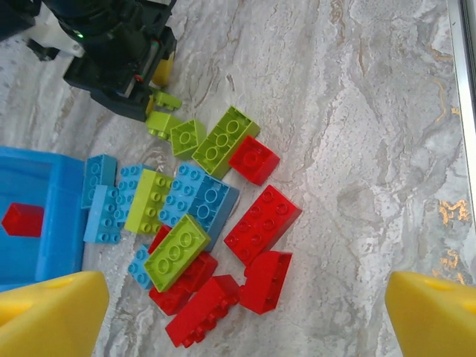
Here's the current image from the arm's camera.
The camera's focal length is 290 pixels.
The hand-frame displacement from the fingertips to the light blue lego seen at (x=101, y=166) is 0.173 m to the left, 0.066 m down and 0.252 m forward.
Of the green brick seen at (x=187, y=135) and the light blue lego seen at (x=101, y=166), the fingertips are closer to the green brick.
